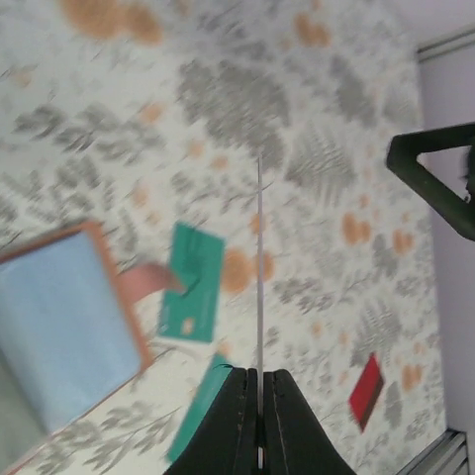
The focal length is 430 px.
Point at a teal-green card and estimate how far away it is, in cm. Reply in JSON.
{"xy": [188, 311], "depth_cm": 32.2}
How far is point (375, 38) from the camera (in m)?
0.648
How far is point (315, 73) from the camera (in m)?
0.498
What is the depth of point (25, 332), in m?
0.226
